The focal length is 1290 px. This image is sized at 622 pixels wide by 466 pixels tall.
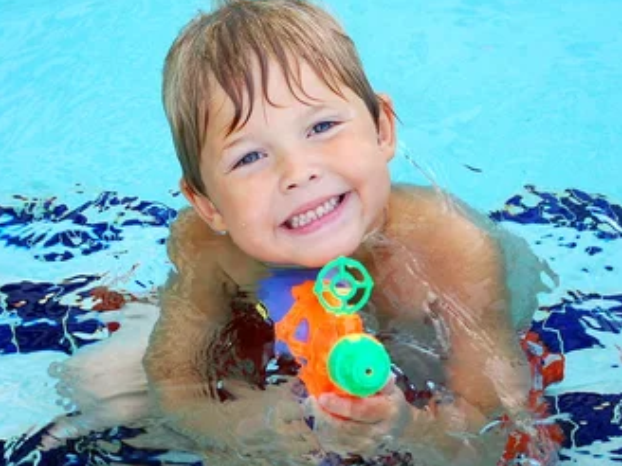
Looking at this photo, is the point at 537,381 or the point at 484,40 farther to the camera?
the point at 484,40

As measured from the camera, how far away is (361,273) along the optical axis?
268cm

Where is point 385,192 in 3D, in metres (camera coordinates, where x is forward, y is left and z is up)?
(2.54, -0.15, 0.08)

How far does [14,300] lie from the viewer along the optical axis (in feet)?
11.1

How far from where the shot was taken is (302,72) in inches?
96.7

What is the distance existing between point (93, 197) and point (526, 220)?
1.22 m

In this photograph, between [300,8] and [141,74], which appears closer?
[300,8]

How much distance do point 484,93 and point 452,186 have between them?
41 cm

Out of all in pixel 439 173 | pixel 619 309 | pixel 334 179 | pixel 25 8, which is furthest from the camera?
pixel 25 8

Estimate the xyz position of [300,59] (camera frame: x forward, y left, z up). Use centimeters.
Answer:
(247, 2, 33)

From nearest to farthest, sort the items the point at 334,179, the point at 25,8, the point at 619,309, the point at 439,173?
the point at 334,179 → the point at 619,309 → the point at 439,173 → the point at 25,8

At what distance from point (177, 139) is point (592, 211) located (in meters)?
1.33

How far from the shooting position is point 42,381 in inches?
123

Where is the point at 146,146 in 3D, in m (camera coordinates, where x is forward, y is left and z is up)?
(3.83, 0.49, 0.26)

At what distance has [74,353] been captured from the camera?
317 cm

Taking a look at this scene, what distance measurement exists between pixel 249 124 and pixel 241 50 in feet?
0.49

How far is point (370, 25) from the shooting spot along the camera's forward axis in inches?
163

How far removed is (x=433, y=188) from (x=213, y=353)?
0.61m

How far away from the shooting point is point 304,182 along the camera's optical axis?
241cm

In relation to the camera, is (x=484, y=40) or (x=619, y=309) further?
(x=484, y=40)

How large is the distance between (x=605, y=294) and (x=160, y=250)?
1.16 metres

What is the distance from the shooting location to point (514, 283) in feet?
9.40

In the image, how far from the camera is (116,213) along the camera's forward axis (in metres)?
3.59
